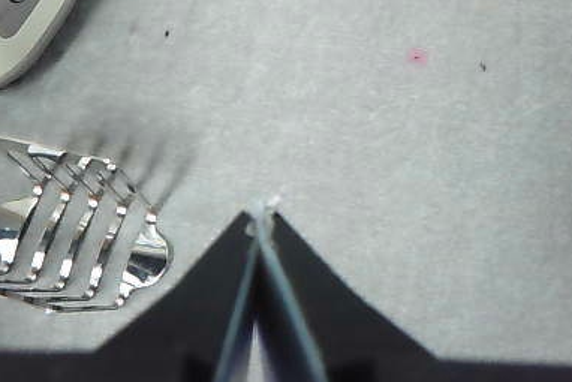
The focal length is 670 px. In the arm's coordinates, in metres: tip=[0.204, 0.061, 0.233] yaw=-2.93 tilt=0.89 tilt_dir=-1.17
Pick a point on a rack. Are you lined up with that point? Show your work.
Rack: at (66, 232)
Going straight down, the gripper lands at: (367, 365)
Gap right in the picture ≈ -0.167 m
Gap up in the picture ≈ 0.074 m
Picture right, in the arm's axes = (cos(yaw), sin(yaw)) = (cos(-2.93), sin(-2.93)) = (-0.978, -0.210)
Picture up, in the arm's axes = (-sin(yaw), cos(yaw)) = (0.210, -0.978)
Move = gap right · picture right + gap up · picture up = -0.167 · (-0.978, -0.210) + 0.074 · (0.210, -0.978) = (0.179, -0.037) m
New position = tip + move = (0.204, 0.061) + (0.179, -0.037) = (0.383, 0.024) m
Length of the move = √(0.179² + (-0.037)²) = 0.183 m
Lined up (within 0.02 m)? 0.183 ≥ 0.02, so no
